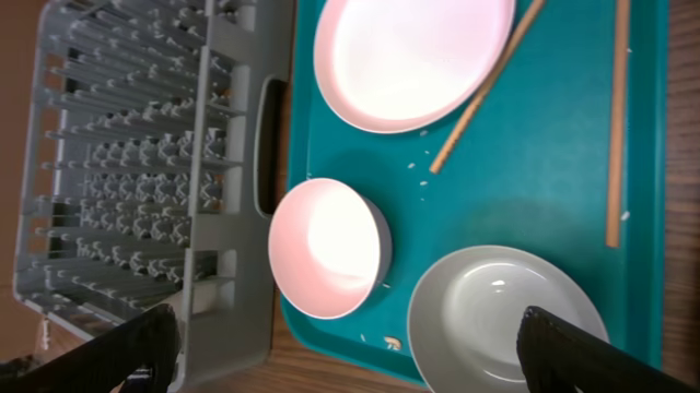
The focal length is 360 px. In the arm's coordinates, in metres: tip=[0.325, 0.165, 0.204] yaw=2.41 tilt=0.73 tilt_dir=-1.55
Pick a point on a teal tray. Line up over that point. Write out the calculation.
Teal tray: at (514, 195)
Going straight down, the gripper lands at: (486, 261)
Error right in the picture ~ 0.017 m
Error up in the picture ~ 0.048 m
Picture right, in the arm's axes = (cos(yaw), sin(yaw)) = (cos(2.41), sin(2.41)) = (-0.744, 0.668)
Picture up, in the arm's axes = (-sin(yaw), cos(yaw)) = (-0.668, -0.744)
Move = error right * picture right + error up * picture up = 0.017 * (-0.744, 0.668) + 0.048 * (-0.668, -0.744) = (-0.045, -0.024) m
Goal = tip + move = (0.325, 0.165) + (-0.045, -0.024) = (0.280, 0.141) m
Distance to move = sqrt((-0.045)**2 + (-0.024)**2) = 0.051 m
Already lined up (within 0.02 m)? 0.051 >= 0.02, so no
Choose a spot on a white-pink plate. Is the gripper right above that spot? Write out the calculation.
White-pink plate: at (407, 52)
Going straight down, the gripper lands at: (486, 261)
Error right in the picture ~ -0.067 m
Error up in the picture ~ 0.181 m
Picture right, in the arm's axes = (cos(yaw), sin(yaw)) = (cos(2.41), sin(2.41)) = (-0.744, 0.668)
Picture up, in the arm's axes = (-sin(yaw), cos(yaw)) = (-0.668, -0.744)
Move = error right * picture right + error up * picture up = -0.067 * (-0.744, 0.668) + 0.181 * (-0.668, -0.744) = (-0.071, -0.179) m
Goal = tip + move = (0.325, 0.165) + (-0.071, -0.179) = (0.254, -0.014) m
Distance to move = sqrt((-0.071)**2 + (-0.179)**2) = 0.193 m
Lined up (within 0.02 m)? 0.193 >= 0.02, so no
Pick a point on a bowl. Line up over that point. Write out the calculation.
Bowl: at (329, 245)
Going straight down, the gripper lands at: (486, 261)
Error right in the picture ~ -0.152 m
Error up in the picture ~ 0.006 m
Picture right, in the arm's axes = (cos(yaw), sin(yaw)) = (cos(2.41), sin(2.41)) = (-0.744, 0.668)
Picture up, in the arm's axes = (-sin(yaw), cos(yaw)) = (-0.668, -0.744)
Move = error right * picture right + error up * picture up = -0.152 * (-0.744, 0.668) + 0.006 * (-0.668, -0.744) = (0.109, -0.106) m
Goal = tip + move = (0.325, 0.165) + (0.109, -0.106) = (0.434, 0.059) m
Distance to move = sqrt(0.109**2 + (-0.106)**2) = 0.152 m
Already lined up (within 0.02 m)? 0.152 >= 0.02, so no
